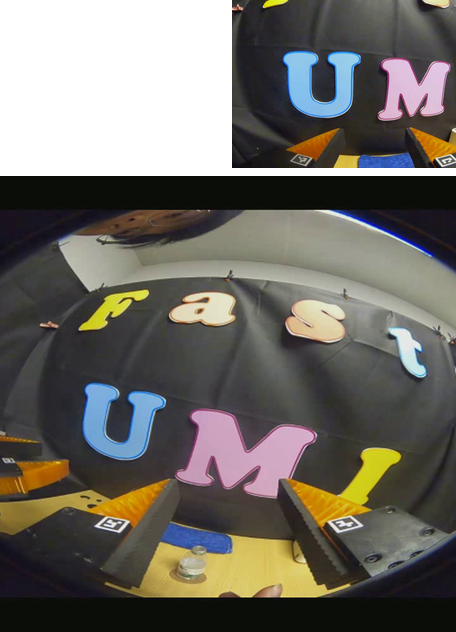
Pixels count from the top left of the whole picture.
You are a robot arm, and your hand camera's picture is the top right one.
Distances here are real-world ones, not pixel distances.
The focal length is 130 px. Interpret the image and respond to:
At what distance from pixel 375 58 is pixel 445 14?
501mm

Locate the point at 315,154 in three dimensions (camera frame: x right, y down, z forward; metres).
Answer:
(-0.029, 0.071, 0.097)

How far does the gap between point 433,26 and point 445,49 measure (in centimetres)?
14.7

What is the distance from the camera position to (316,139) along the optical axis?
128 millimetres

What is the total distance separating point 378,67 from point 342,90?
179 millimetres

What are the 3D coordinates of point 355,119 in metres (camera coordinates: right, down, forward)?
(0.045, 0.183, 0.546)

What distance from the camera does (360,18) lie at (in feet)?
1.57

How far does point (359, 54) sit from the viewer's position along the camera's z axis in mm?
494

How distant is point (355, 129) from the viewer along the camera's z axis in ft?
1.84

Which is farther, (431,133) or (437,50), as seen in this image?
(431,133)

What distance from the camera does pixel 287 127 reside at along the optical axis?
0.59 metres

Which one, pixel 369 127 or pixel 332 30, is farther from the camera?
pixel 369 127

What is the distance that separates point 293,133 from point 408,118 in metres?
0.59

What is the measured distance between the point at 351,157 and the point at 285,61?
0.68m

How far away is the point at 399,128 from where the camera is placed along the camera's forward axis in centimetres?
54.6

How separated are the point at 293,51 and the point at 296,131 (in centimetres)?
44.8

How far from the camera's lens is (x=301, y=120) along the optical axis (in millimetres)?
569

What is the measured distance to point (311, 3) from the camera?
0.49 meters

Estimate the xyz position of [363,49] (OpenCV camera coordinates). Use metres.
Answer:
(0.075, -0.156, 0.491)

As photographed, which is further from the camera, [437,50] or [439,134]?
[439,134]

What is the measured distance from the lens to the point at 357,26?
0.48m
